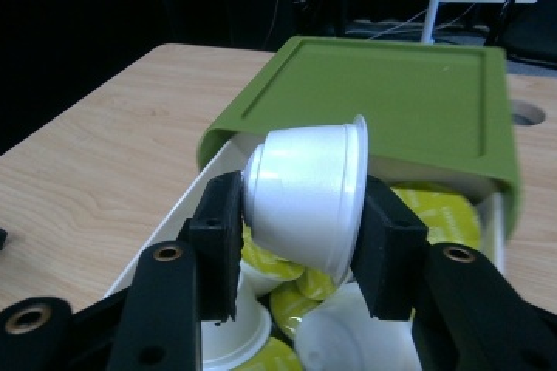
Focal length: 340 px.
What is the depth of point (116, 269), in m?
0.276
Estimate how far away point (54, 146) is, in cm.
42.0
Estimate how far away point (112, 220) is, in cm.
31.6
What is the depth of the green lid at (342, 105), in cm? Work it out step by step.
Real span ≈ 13.8 cm
Opposite edges: (246, 86), (513, 141)
Apparent span = √((513 - 246)² + (141 - 86)²) = 273 px
Distance from the camera = focal length × real span / apparent span = 340 × 13.8 / 273 = 17.2 cm
